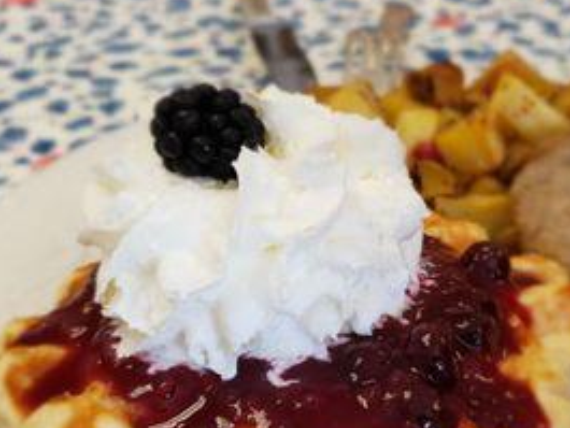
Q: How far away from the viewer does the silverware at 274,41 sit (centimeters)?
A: 49.9 centimeters
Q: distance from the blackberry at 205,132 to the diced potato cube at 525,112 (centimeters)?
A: 11.0 centimeters
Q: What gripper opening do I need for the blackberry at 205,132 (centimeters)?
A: 2.0 centimeters
